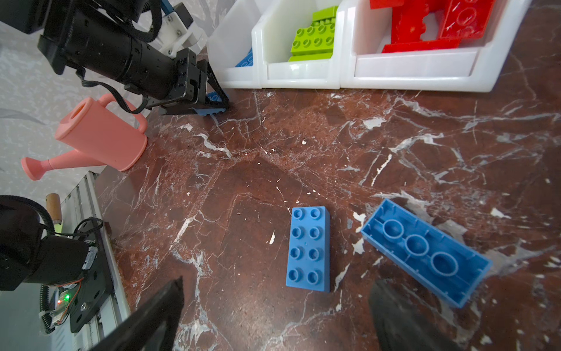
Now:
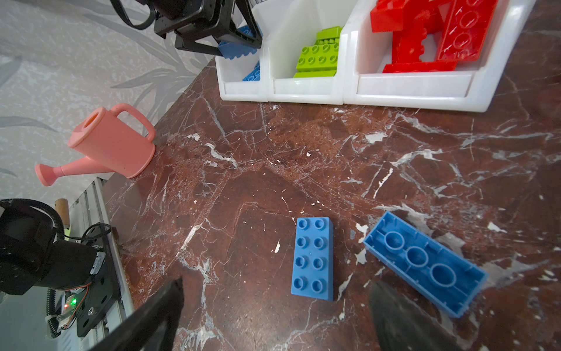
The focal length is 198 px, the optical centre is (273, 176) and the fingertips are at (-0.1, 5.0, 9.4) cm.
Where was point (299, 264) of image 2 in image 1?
[294, 255]
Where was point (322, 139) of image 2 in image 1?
[318, 126]
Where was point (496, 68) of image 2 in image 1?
[503, 45]
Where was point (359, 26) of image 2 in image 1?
[356, 2]
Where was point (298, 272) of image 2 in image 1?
[293, 263]
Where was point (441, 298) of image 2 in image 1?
[441, 288]
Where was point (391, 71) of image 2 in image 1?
[391, 51]
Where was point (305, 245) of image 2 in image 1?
[300, 235]
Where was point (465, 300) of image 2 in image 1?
[467, 290]
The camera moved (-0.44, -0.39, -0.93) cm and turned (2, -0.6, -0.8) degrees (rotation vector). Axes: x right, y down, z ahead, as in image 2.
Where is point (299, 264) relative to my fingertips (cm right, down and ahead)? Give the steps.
In image 1: (294, 255)
Lens distortion: small
With the camera's turn undone = (294, 255) rotated by (-2, 0.6, 0.8) degrees = (295, 264)
Parallax in x = 295 - 299 = -4 px, too small to triangulate
Depth by eye ~ 17.5 cm
Right of the camera ~ 2.3 cm
Down from the camera ~ 7.2 cm
Offset = (right, down, depth) - fingertips = (2.3, 7.2, 17.5) - (-0.1, 5.0, 9.4) = (2.4, 2.2, 8.1) cm
Would closing now pinch that exact spot? no
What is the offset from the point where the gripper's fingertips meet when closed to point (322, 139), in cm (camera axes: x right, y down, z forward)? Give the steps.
In image 1: (318, 126)
Lens distortion: small
With the camera's turn undone = (318, 126) rotated by (-2, 0.6, 0.8) degrees = (320, 134)
Parallax in y = 134 - 139 = -5 px, too small to triangulate
Depth by eye ~ 25.6 cm
Right of the camera ~ 6.4 cm
Down from the camera ~ -4.6 cm
Offset = (right, down, depth) - fingertips = (6.4, -4.6, 25.6) - (-0.1, 5.0, 9.4) = (6.5, -9.6, 16.2) cm
Would closing now pinch that exact spot? no
